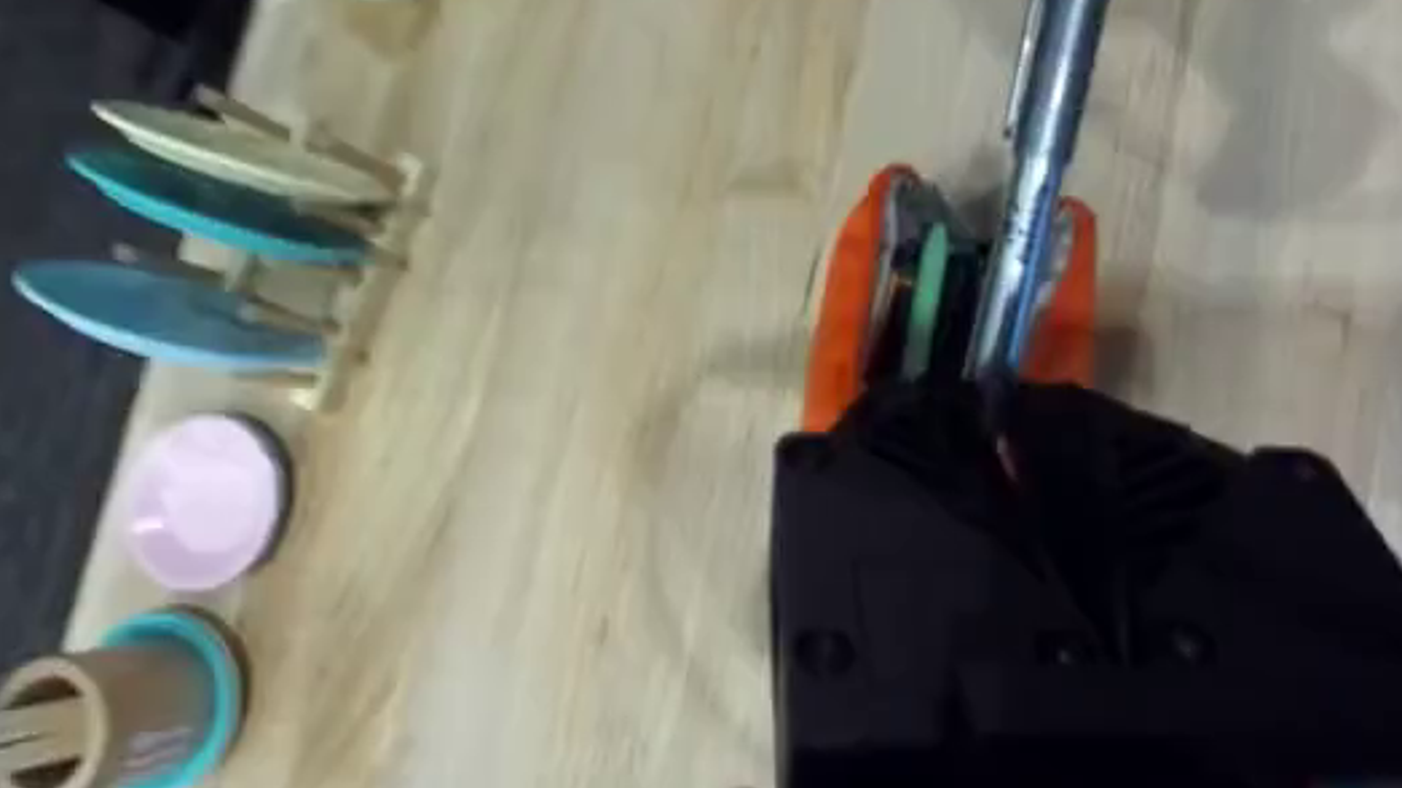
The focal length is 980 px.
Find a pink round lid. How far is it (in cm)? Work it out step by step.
Pixel: (205, 475)
Edges: (206, 416), (206, 588)
Apparent size = 588 - 416 = 172 px
Actual size ≈ 7.7 cm
Distance from the camera = focal length · actual size / apparent size = 980 · 7.7 / 172 = 43.9 cm
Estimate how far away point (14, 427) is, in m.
1.382
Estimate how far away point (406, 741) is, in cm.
42.6
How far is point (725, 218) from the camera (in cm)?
43.5
